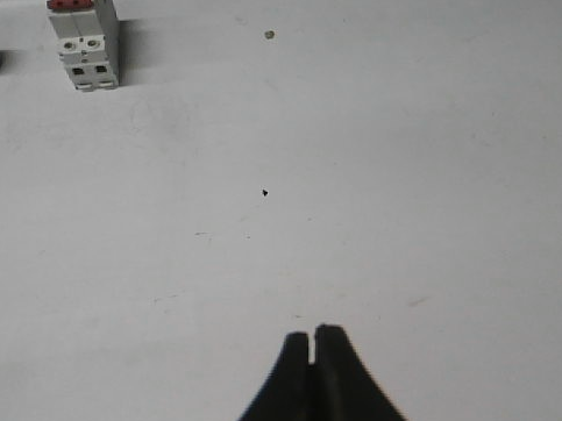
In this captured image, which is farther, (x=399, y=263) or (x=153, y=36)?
(x=153, y=36)

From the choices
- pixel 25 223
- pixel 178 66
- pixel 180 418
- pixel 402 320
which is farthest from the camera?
pixel 178 66

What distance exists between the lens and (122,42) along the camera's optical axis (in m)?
0.52

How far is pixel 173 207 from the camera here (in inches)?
16.92

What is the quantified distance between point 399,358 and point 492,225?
126mm

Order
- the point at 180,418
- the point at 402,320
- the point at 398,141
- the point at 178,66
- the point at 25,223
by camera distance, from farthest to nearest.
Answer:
the point at 178,66, the point at 398,141, the point at 25,223, the point at 402,320, the point at 180,418

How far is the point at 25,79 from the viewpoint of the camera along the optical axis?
0.50 metres

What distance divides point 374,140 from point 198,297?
0.19 metres

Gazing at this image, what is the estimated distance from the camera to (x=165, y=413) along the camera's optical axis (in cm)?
35.5

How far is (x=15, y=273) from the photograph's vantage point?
406mm

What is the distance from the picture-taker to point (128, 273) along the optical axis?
404mm

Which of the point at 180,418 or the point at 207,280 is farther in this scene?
the point at 207,280

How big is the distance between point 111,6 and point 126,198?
17.6 cm

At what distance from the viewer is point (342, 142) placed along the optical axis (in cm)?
45.7

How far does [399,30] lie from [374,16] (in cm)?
2.8

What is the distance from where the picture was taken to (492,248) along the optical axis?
406 millimetres

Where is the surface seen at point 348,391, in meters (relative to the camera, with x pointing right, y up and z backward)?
(0.010, -0.027, -0.087)

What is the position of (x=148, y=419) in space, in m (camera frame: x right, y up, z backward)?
(-0.080, -0.127, -0.353)

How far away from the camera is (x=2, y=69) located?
50.2 cm

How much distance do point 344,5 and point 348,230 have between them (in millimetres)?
240

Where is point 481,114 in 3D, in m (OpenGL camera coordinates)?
(0.166, 0.079, -0.469)

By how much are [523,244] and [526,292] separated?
0.122ft

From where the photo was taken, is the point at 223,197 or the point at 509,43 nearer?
the point at 223,197
